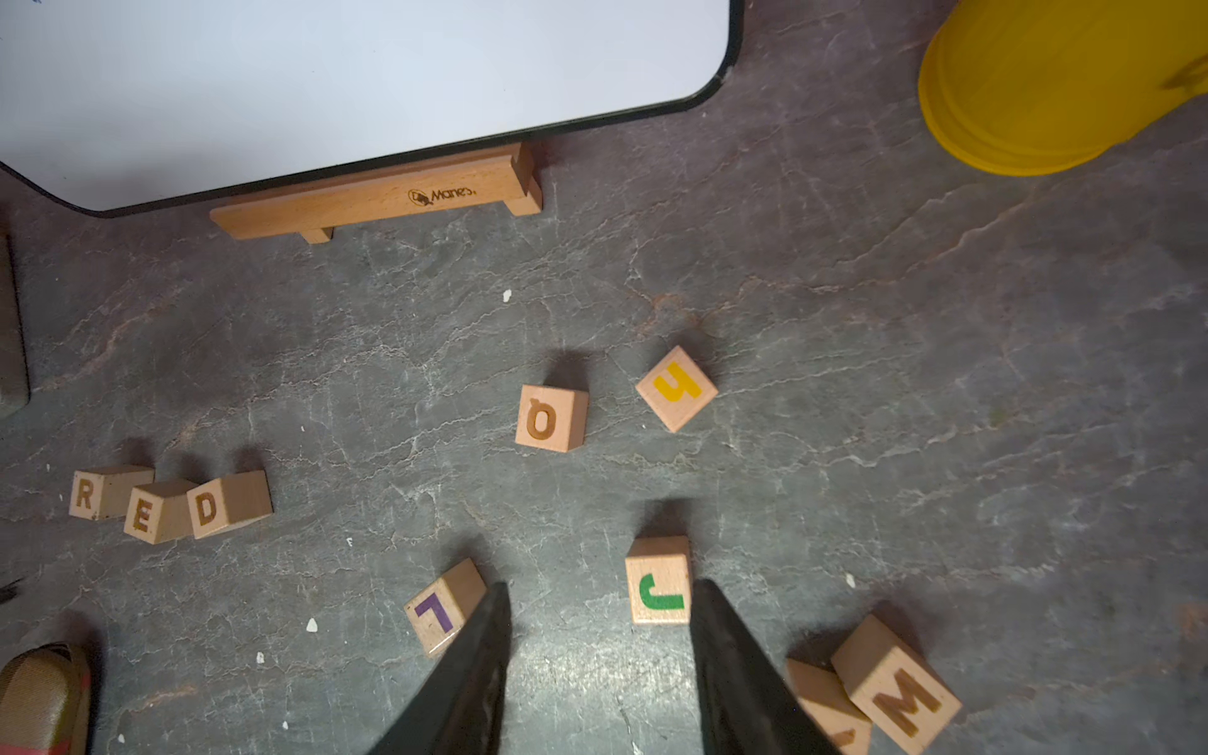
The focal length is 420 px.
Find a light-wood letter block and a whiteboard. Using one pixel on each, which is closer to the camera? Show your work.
Light-wood letter block: pixel (900, 693), depth ~ 17.5 cm
Whiteboard: pixel (161, 100), depth ~ 20.9 cm
Depths: 17.5 < 20.9
Closer: light-wood letter block
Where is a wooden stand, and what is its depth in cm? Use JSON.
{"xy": [467, 179], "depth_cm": 21.0}
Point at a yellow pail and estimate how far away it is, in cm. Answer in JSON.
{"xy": [1046, 80], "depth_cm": 15.7}
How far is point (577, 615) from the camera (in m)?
0.239
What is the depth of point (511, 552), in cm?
25.1
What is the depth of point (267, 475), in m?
0.298
